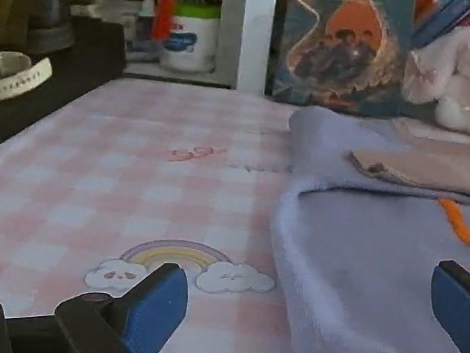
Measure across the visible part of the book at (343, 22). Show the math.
Physical span ≈ 16.8 cm
Edge pixels: (285, 13), (411, 33)
Apparent span = √((411 - 285)² + (33 - 13)²) = 128 px
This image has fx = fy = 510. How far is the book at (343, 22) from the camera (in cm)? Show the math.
Distance = focal length · physical span / apparent span = 510 · 16.8 / 128 = 66.9 cm
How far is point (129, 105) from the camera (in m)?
0.566
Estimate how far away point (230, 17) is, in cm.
73.0
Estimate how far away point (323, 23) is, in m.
0.656
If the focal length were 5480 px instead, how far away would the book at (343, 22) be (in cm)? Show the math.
Distance = focal length · physical span / apparent span = 5480 · 16.8 / 128 = 719.2 cm
